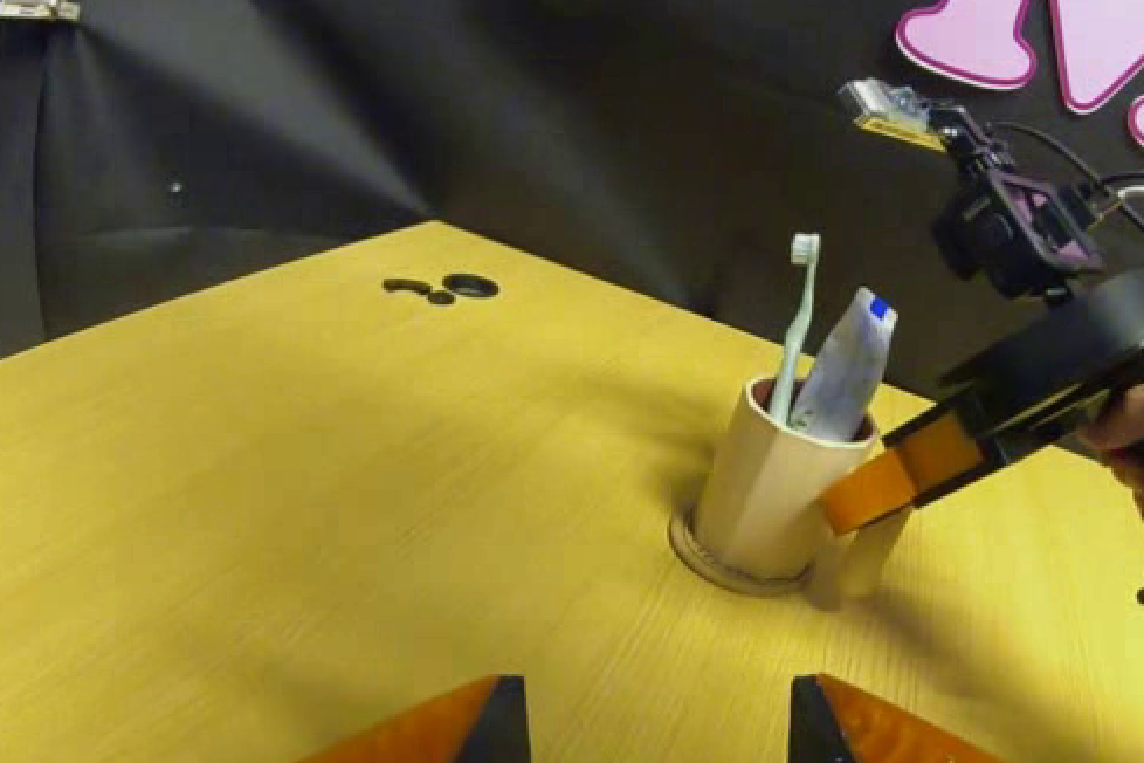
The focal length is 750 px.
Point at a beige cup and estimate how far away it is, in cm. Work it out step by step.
Position in the image: (754, 530)
Endpoints: (715, 458), (820, 515)
Size in pixels = √((820 - 715)² + (515 - 458)²) = 119 px
Physical size ≈ 6.5 cm
Distance from the camera = focal length × physical size / size in pixels = 750 × 6.5 / 119 = 41.0 cm
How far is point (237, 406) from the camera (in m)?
0.407
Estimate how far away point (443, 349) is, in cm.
55.8
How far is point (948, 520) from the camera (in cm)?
52.7
